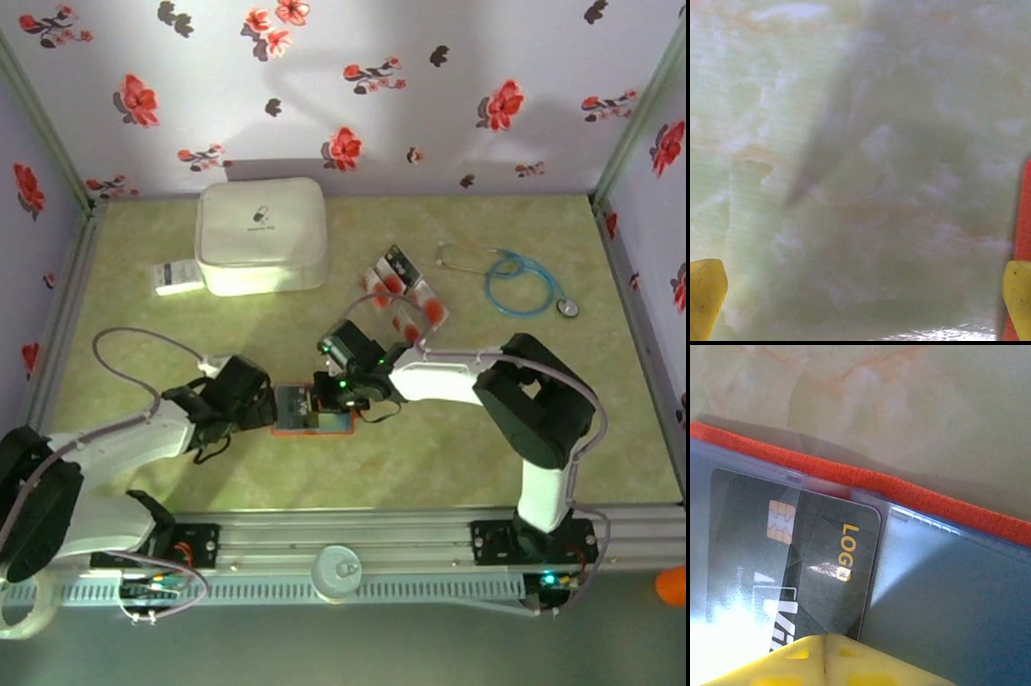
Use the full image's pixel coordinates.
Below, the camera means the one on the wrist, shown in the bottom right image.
Depth check: which is nearer the camera, the surface at (709, 453) or the surface at (926, 419)?
the surface at (926, 419)
Depth check: which is nearer the camera, the card holder at pixel (992, 596) or the surface at (707, 553)?
the card holder at pixel (992, 596)
Camera-to-surface at (945, 396) range? No need to be exact.
8 centimetres
Report the depth value at the surface at (915, 378). No need to be exact.
8 centimetres
Let me check the distance from the card holder at pixel (992, 596) to the surface at (709, 453). No need to be exact.
9 centimetres
Between the surface at (803, 594) and the surface at (926, 419), what's the distance? No need to be exact.
6 centimetres
Quick one: depth of the surface at (862, 581)? No need to be exact.
9 centimetres
Quick one: depth of the surface at (803, 594)? No need to be exact.
10 centimetres
